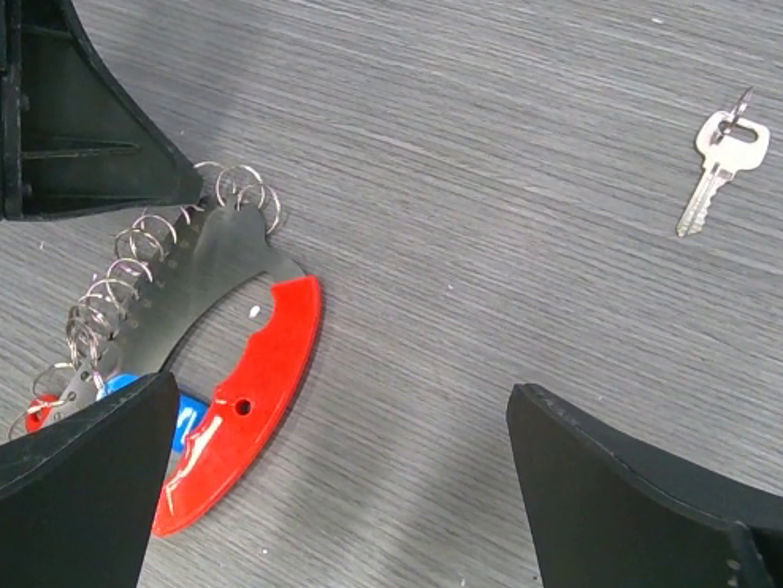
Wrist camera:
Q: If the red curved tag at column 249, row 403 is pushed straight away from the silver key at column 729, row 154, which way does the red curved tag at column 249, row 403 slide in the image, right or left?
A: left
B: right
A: A
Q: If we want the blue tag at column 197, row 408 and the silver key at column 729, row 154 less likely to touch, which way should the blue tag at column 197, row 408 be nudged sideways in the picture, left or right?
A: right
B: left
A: B
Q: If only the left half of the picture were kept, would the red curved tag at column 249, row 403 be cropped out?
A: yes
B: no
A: B
